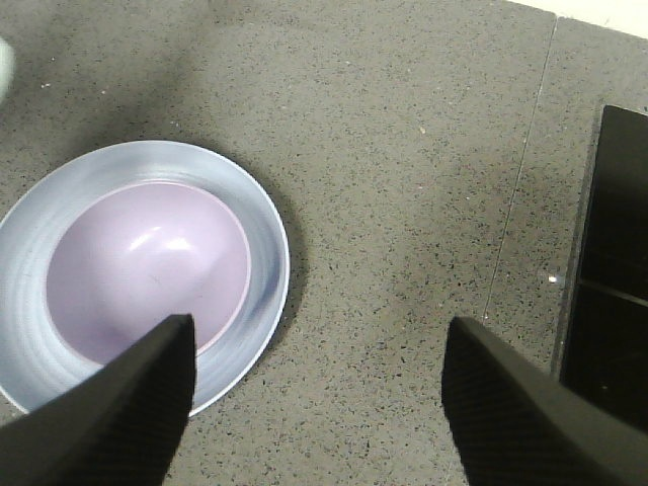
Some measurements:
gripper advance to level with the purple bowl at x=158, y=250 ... 9.7in
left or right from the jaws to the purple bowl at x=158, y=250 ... Left
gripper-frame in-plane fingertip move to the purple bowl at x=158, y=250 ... Left: 4.8in, then down: 3.2in
